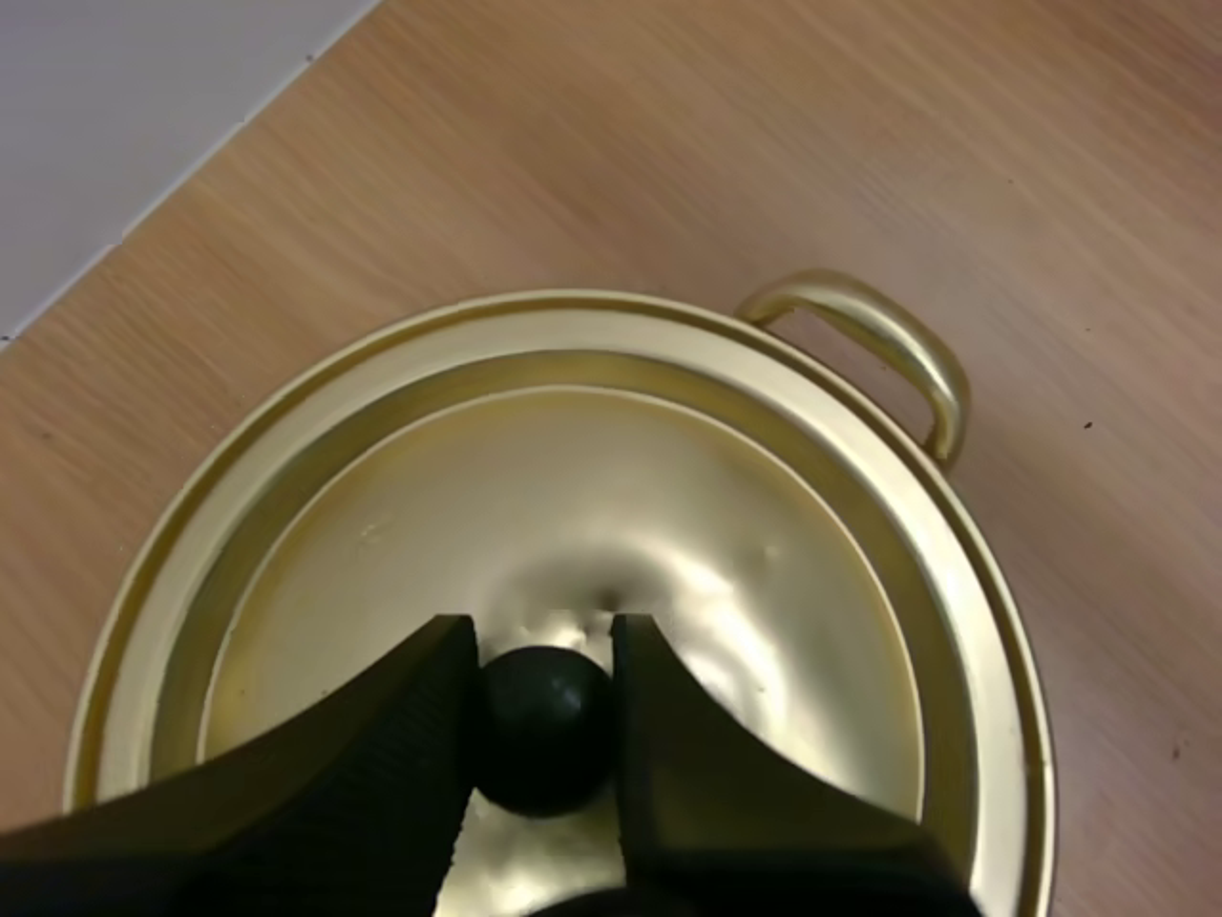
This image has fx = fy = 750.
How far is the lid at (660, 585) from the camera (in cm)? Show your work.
Real span ≈ 17.7 cm
Opposite edges: (159, 527), (1020, 628)
Apparent span = √((1020 − 159)² + (628 − 527)²) = 867 px
Depth = focal length × real span ÷ apparent span = 750 × 17.7 ÷ 867 = 15.3 cm
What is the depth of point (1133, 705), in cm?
21.2
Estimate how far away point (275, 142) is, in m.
0.252
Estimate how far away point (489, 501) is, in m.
0.160
